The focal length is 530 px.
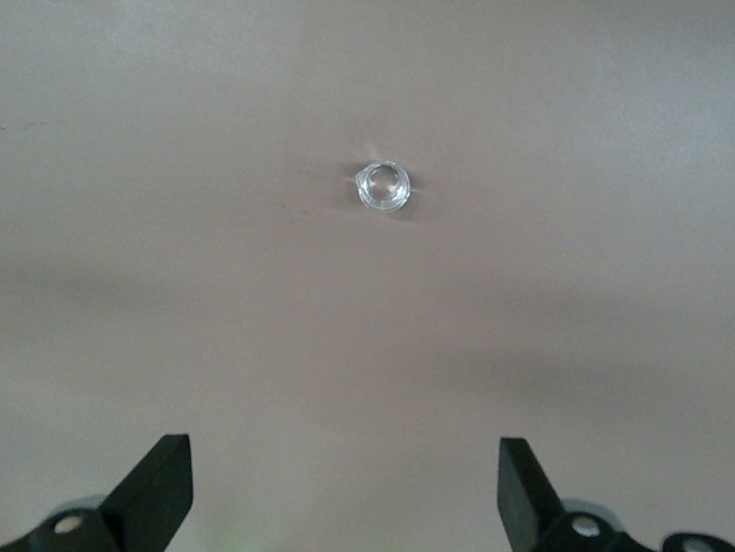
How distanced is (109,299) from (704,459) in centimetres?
71.7

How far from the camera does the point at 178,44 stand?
51.3 centimetres

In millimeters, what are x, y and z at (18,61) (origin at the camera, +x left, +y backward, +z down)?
(346, -520, -213)

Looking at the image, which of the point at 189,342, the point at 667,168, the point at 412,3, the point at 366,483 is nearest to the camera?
the point at 412,3

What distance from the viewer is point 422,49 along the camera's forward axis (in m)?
0.509

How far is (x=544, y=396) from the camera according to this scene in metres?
0.603

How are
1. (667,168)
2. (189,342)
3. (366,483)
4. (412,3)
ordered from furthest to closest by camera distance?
(366,483), (189,342), (667,168), (412,3)

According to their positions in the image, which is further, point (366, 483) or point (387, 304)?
point (366, 483)

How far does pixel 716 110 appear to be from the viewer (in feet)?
1.698

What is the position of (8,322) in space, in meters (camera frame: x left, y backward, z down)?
(0.398, -0.592, 0.051)

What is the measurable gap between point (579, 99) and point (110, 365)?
585 millimetres

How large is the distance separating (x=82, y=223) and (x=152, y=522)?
1.685ft

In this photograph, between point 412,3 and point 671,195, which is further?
point 671,195

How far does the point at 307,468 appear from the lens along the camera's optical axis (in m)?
0.633

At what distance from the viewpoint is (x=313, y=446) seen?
2.052ft

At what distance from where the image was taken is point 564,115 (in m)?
0.522

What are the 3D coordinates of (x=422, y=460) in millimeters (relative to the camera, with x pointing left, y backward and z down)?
(-66, -628, 219)

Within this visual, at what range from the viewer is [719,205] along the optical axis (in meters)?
0.543

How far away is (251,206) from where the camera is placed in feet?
1.817

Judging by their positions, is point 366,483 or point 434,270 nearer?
point 434,270

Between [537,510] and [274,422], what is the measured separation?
536 mm

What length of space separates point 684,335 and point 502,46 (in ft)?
1.241

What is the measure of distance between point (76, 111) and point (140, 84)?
72 mm
